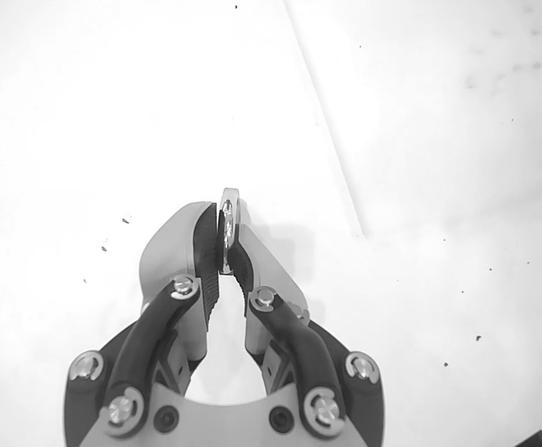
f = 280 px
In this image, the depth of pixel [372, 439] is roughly seven centimetres.
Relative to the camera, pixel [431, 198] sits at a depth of nineteen centimetres.
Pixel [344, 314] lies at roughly eighteen centimetres from the camera.
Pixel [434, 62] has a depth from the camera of nineteen centimetres.
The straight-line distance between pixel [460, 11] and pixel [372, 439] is twenty-five centimetres.
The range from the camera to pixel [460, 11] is nineteen centimetres.
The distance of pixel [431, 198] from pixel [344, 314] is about nine centimetres.
